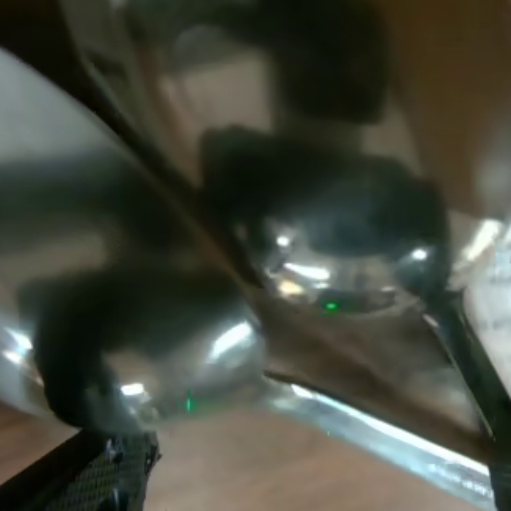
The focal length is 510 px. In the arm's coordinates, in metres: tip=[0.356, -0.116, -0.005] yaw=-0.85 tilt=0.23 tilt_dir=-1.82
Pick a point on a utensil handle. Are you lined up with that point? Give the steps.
Utensil handle: at (456, 474)
Where the gripper would land: (310, 405)
Gap right in the image ≈ 0.035 m
Gap up in the image ≈ -0.030 m
Image right, in the arm's axes = (cos(yaw), sin(yaw)) = (cos(-0.85), sin(-0.85)) = (0.660, -0.751)
Image up, in the arm's axes = (-sin(yaw), cos(yaw)) = (0.751, 0.660)
Move = gap right * image right + gap up * image up = 0.035 * (0.660, -0.751) + (-0.030) * (0.751, 0.660) = (0.001, -0.046) m
New position = tip + move = (0.356, -0.116) + (0.001, -0.046) = (0.357, -0.162) m
Length of the move = sqrt(0.001^2 + (-0.046)^2) = 0.046 m
Lined up (within 0.02 m)? 0.046 >= 0.02, so no
